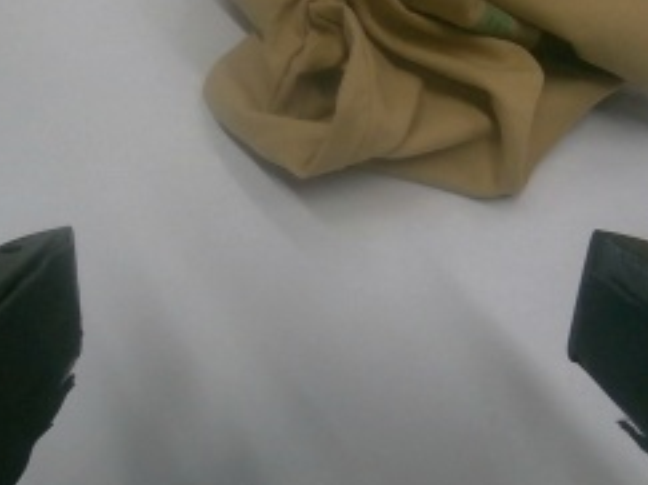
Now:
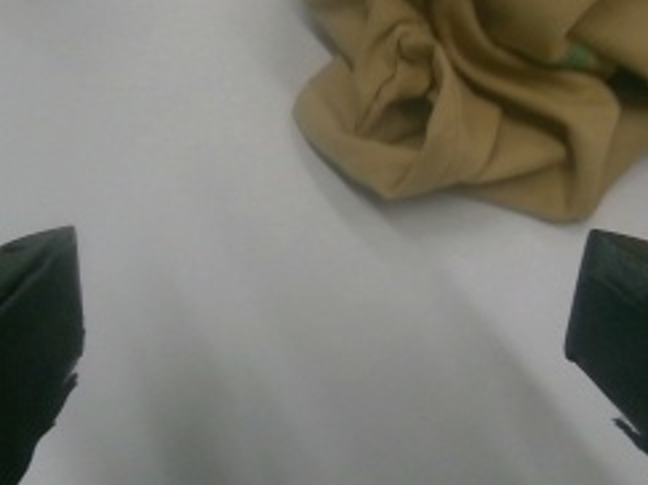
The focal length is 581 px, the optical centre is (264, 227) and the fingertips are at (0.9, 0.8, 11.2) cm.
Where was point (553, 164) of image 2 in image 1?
[478, 137]
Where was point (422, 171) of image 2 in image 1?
[334, 146]
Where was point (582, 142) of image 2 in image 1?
[507, 111]
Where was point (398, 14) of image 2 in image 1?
out of view
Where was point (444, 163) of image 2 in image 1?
[357, 136]
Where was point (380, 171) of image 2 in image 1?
[291, 148]
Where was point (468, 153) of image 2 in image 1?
[383, 125]
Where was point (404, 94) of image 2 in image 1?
[315, 65]
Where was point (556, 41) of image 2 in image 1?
[470, 0]
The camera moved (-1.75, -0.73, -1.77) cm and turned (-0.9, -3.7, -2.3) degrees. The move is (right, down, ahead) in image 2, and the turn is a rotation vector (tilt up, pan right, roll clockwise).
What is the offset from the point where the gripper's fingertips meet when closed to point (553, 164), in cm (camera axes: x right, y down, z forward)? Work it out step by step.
Match in image 1: (478, 137)
Lens distortion: small
With the camera's turn undone = (478, 137) rotated by (0.9, 3.7, 2.3) degrees = (526, 135)
Disparity in y = 135 - 164 = -29 px
Pixels from centre = 135 - 227 = -92 px
Depth = (focal length * move down - pixels from centre * move ahead) / disparity = (581 * (-0.73) - (-92) * (-1.77)) / (-29) = (-424.13 - 162.84) / (-29) = -586.97 / (-29) = 20.2 cm
Right of the camera = (x - centre x) * depth / focal length = (553 - 264) * 20.2 / 581 = 10.0 cm
Down from the camera = (y - centre y) * depth / focal length = (164 - 227) * 20.2 / 581 = -2.2 cm
From the fingertips = (right, down, depth) - fingertips = (10.0, -2.2, 20.2) - (0.9, 0.8, 11.2) = (9.1, -3.0, 9.0) cm
Would closing now pinch that exact spot? no
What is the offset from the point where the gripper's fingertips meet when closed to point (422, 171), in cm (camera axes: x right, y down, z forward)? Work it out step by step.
Match in image 1: (334, 146)
Lens distortion: small
With the camera's turn undone = (334, 146) rotated by (0.9, 3.7, 2.3) degrees = (376, 139)
Disparity in x = 376 - 422 = -46 px
Pixels from centre = 376 - 264 = 112 px
Depth = (focal length * move right - pixels from centre * move ahead) / disparity = (581 * (-1.75) - 112 * (-1.77)) / (-46) = (-1016.75 - (-198.24)) / (-46) = -818.51 / (-46) = 17.8 cm
Right of the camera = (x - centre x) * depth / focal length = (422 - 264) * 17.8 / 581 = 4.8 cm
Down from the camera = (y - centre y) * depth / focal length = (171 - 227) * 17.8 / 581 = -1.7 cm
From the fingertips = (right, down, depth) - fingertips = (4.8, -1.7, 17.8) - (0.9, 0.8, 11.2) = (3.9, -2.5, 6.6) cm
Would closing now pinch that exact spot? no
